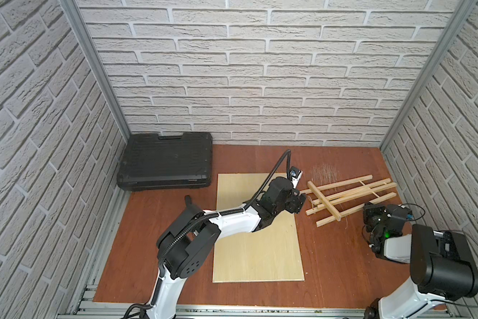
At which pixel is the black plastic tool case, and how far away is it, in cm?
(151, 162), 107.3 cm
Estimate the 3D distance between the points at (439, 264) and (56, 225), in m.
0.953
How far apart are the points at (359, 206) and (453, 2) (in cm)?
69.7
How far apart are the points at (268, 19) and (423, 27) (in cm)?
51.2
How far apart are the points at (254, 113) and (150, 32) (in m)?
0.487
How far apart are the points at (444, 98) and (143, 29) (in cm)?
104.0
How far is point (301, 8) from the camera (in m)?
0.814
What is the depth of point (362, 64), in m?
0.957
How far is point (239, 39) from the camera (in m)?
0.890
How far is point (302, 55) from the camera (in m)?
0.935
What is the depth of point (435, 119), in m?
0.933
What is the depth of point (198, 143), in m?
1.167
